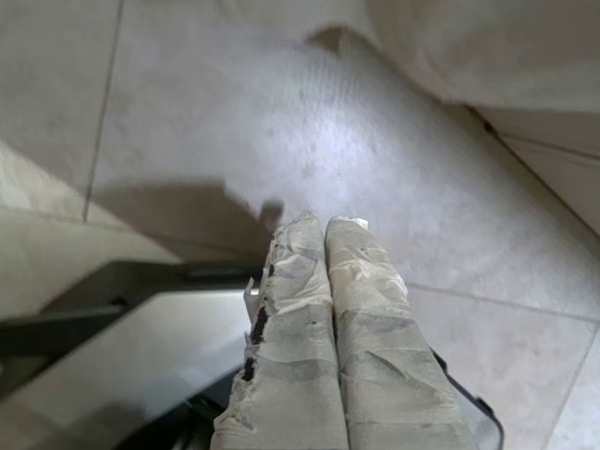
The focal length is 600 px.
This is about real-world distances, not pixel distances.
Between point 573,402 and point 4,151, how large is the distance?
851 mm

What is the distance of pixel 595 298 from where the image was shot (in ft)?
2.74

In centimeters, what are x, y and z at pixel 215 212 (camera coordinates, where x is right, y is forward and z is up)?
(-10.0, 71.4, 1.3)

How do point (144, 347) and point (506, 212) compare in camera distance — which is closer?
point (144, 347)

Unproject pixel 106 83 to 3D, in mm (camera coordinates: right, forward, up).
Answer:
(-208, 648, 151)

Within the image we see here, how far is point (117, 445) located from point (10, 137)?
361 millimetres

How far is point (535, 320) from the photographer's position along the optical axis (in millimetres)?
835

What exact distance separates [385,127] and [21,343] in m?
0.45

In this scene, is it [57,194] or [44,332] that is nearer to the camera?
[44,332]

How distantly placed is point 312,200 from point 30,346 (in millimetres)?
368

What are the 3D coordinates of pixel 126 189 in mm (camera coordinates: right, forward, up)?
(-200, 688, 39)

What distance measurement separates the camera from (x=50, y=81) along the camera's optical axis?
0.64 meters

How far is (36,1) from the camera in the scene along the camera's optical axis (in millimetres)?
611

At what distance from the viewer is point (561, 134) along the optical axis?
0.55 meters

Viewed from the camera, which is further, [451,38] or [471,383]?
[471,383]

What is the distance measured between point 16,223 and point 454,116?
522 millimetres

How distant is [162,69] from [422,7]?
1.113 ft

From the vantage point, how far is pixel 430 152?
728 millimetres

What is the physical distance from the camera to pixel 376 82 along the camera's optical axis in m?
0.69

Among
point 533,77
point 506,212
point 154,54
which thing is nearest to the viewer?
point 533,77

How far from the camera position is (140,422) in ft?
1.60

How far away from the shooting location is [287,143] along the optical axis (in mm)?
699

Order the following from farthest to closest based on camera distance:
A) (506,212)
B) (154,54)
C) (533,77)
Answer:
(506,212)
(154,54)
(533,77)
